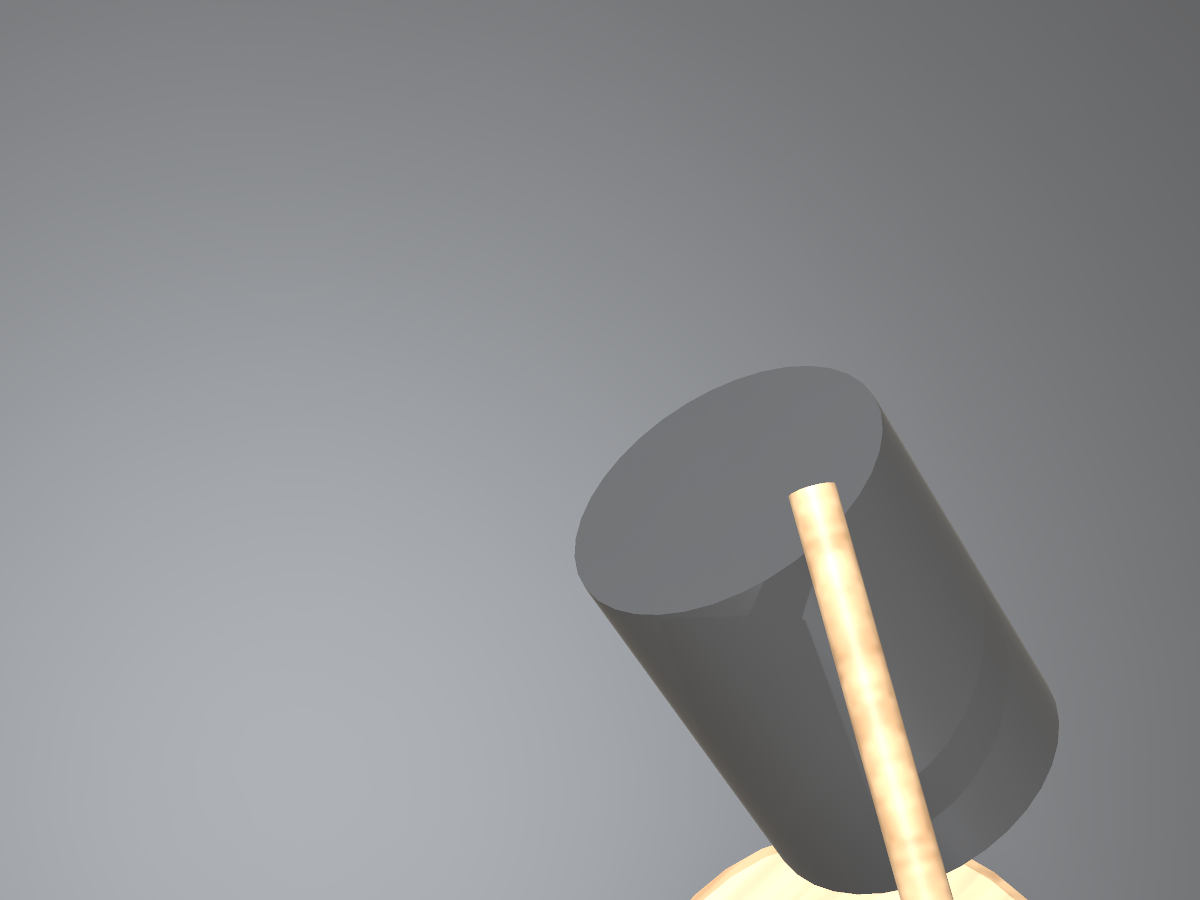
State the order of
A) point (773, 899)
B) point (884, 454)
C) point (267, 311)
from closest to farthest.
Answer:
1. point (884, 454)
2. point (773, 899)
3. point (267, 311)

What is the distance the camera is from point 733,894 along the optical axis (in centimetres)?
69.7

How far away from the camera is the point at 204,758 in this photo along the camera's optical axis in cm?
72.8

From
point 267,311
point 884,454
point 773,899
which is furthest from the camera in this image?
point 267,311

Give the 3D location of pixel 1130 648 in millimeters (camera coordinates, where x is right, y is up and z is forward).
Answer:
(158, -59, 731)

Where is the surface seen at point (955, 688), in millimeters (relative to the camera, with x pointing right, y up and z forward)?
(77, -52, 534)

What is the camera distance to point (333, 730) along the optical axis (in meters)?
0.730

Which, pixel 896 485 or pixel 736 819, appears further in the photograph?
pixel 736 819

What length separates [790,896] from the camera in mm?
697

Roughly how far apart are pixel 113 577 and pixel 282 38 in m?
0.187

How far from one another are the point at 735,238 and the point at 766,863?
7.87 inches

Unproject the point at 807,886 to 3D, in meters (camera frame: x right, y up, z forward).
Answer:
(0.059, -0.124, 0.698)

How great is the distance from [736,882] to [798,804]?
0.526ft

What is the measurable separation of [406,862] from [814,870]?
0.614ft

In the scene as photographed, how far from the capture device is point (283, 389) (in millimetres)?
764

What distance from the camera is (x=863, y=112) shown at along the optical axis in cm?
78.9

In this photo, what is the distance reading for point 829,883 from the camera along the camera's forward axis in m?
0.565

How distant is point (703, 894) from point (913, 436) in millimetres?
157

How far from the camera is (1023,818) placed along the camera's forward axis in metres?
0.716

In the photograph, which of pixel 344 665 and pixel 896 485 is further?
pixel 344 665

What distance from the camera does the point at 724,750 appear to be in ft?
1.783

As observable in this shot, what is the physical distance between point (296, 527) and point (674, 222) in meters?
0.153
